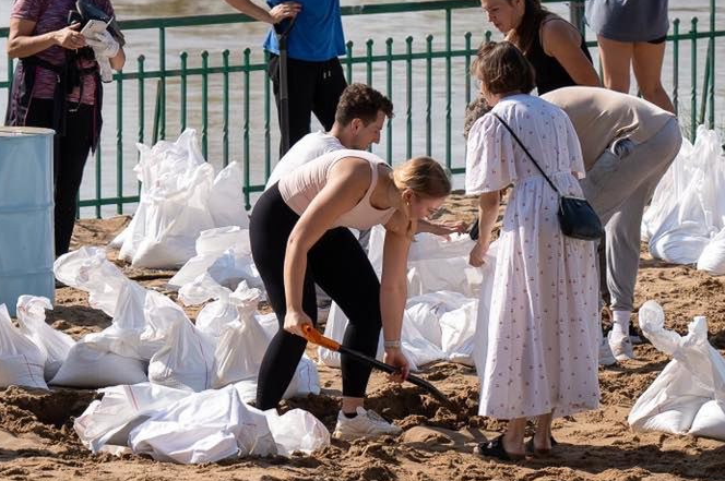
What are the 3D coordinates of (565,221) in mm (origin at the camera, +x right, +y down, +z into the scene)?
(686, -63, 17096)

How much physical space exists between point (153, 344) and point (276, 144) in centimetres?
1353

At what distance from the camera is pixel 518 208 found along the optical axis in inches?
682

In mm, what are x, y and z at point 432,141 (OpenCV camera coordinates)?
(449, -634, 32216)

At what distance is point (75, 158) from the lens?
2327 centimetres

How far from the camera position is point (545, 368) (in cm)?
1748

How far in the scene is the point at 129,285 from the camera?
65.2 ft

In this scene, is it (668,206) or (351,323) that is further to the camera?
(668,206)

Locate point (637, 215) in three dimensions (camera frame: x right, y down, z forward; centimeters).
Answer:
(111, -10, 2048)

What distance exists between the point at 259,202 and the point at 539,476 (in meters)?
1.51

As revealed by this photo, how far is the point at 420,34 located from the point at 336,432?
69.1ft

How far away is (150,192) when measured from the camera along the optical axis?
80.7ft

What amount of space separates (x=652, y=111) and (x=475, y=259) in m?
2.18

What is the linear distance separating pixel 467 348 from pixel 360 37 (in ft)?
59.0

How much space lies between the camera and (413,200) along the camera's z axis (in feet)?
57.1

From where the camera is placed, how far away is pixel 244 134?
29.6m

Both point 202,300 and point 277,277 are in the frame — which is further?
point 202,300

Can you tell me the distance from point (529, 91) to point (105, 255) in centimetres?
516

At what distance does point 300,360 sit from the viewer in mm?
18691

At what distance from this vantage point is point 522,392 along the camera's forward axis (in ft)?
57.3

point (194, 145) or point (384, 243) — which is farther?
point (194, 145)
